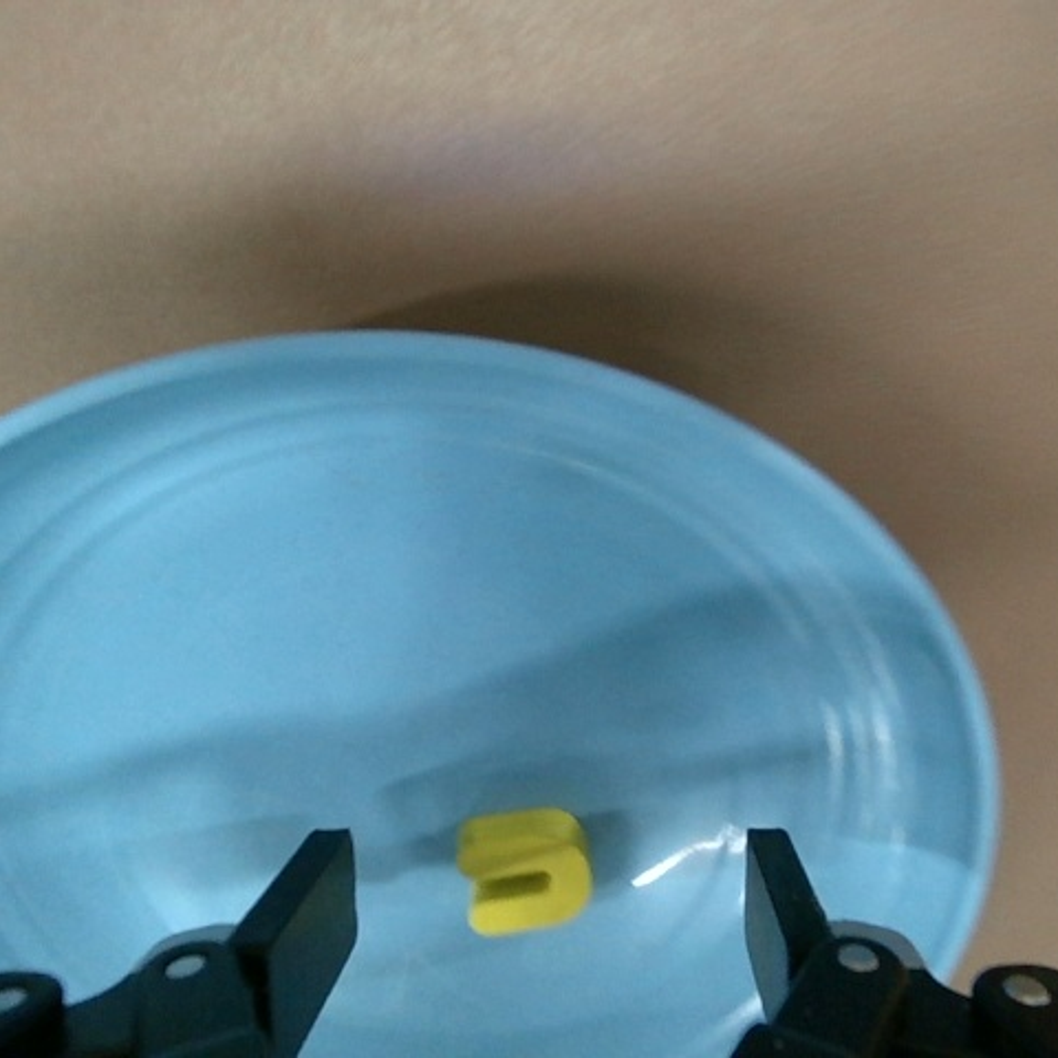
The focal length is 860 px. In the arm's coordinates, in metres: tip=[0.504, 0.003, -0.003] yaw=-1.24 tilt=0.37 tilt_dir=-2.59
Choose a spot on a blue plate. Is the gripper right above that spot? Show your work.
Blue plate: pixel (225, 574)
Going straight down, the gripper lands at: (550, 862)
Gap right in the picture ≈ -0.048 m
Gap up in the picture ≈ 0.064 m
Picture right, in the arm's axes = (cos(yaw), sin(yaw)) = (cos(-1.24), sin(-1.24)) = (0.325, -0.946)
Picture up, in the arm's axes = (-sin(yaw), cos(yaw)) = (0.946, 0.325)
Move = gap right * picture right + gap up * picture up = -0.048 * (0.325, -0.946) + 0.064 * (0.946, 0.325) = (0.045, 0.066) m
New position = tip + move = (0.504, 0.003) + (0.045, 0.066) = (0.549, 0.069) m
Length of the move = sqrt(0.045^2 + 0.066^2) = 0.080 m
Lined up (within 0.02 m)? 0.080 >= 0.02, so no
